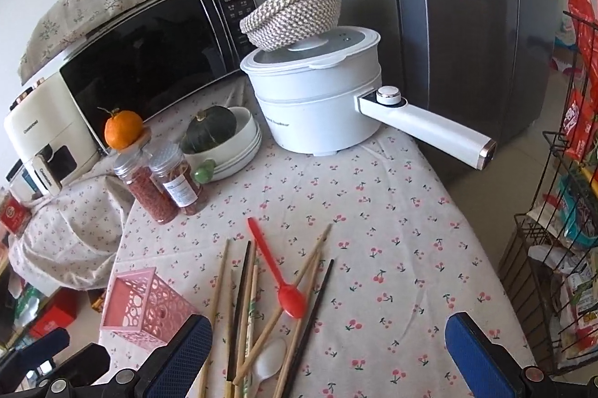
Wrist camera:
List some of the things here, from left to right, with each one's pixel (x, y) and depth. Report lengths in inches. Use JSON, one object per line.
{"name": "glass jar", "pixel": [131, 166], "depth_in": 13.4}
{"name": "pink plastic basket", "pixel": [151, 303], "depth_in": 9.7}
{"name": "glass jar", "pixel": [169, 166], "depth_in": 14.3}
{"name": "dark green pumpkin", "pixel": [211, 126], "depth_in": 17.0}
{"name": "wooden chopstick", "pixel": [240, 374], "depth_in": 10.2}
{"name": "red spoon", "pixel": [292, 300], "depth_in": 12.0}
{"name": "white electric pot", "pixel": [323, 94], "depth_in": 14.4}

